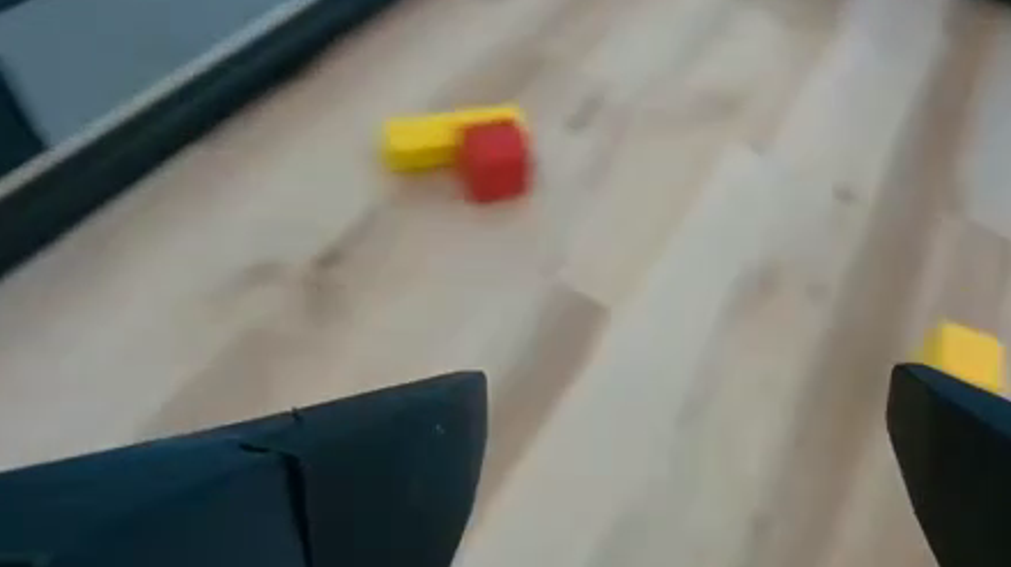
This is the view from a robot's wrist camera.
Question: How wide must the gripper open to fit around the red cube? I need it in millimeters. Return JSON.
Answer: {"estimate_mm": 37}

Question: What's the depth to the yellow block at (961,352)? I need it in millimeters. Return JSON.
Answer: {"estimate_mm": 340}

